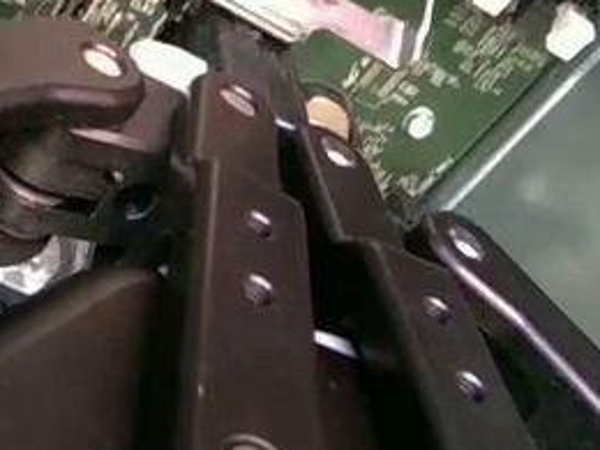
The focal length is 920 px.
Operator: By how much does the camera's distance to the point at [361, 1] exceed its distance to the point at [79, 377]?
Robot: 0.131 m.
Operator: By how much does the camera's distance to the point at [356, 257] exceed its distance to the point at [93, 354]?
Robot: 0.029 m.
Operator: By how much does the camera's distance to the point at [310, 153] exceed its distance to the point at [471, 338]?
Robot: 0.028 m.
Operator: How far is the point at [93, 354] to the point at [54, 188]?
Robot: 0.037 m.
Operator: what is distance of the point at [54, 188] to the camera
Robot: 0.111 m.
